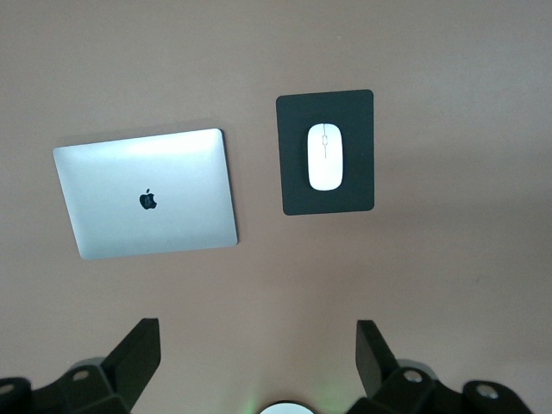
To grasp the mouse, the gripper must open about 0.060 meters.
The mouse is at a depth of 0.562 meters.
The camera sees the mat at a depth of 0.600 meters.
